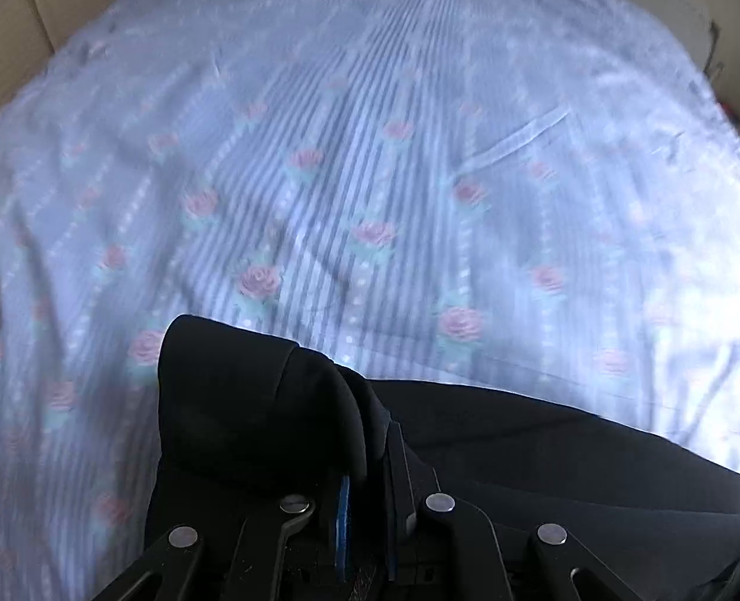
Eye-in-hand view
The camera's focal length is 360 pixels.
Q1. How far is the spot at pixel (413, 376) from me, looking through this camera?
A1. 167 mm

Q2. Looking at this photo, what's the depth of the spot at pixel (275, 135)?
A2. 225 mm

Q3. If you measured from the camera, how much farther would the spot at pixel (663, 414) be than the spot at pixel (182, 403)?
A3. 60 mm

